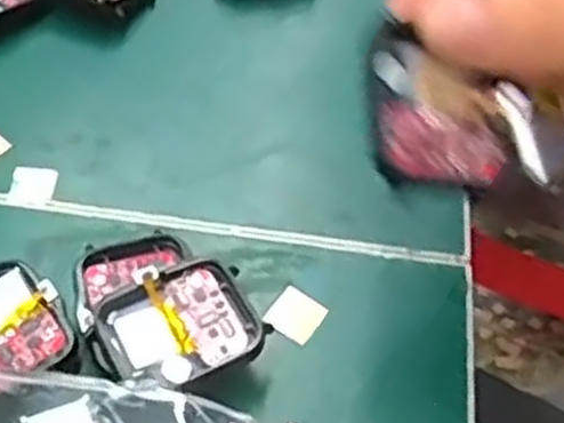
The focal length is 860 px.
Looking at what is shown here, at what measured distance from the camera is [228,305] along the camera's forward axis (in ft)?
0.830

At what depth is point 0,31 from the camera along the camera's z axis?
34.7 centimetres

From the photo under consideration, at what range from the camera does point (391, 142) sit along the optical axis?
20.6cm

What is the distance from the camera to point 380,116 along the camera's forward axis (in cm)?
20.8

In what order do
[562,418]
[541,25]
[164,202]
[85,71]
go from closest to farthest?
[541,25], [164,202], [85,71], [562,418]

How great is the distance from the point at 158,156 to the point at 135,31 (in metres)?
0.069

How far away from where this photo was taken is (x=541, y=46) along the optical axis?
0.204m

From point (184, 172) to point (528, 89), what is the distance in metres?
0.140

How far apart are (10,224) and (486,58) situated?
0.167 metres

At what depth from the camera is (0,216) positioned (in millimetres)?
292

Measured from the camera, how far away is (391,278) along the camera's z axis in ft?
0.926

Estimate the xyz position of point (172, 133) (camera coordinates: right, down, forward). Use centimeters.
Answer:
(-4.2, -3.0, 32.7)

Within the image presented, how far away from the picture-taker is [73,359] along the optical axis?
25.4cm

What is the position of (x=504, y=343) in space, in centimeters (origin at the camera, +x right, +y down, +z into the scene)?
(27.9, 16.6, 111.6)

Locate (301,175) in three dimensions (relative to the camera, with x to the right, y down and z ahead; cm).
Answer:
(0.7, -1.3, 31.3)

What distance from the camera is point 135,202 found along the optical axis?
300 millimetres

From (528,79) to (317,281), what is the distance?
10.1 centimetres

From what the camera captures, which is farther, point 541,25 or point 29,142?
point 29,142

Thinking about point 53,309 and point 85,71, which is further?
point 85,71

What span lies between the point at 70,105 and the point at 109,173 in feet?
0.127

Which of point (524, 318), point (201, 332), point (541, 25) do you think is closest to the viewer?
point (541, 25)

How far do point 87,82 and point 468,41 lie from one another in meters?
0.180

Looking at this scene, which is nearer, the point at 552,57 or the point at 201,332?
the point at 552,57
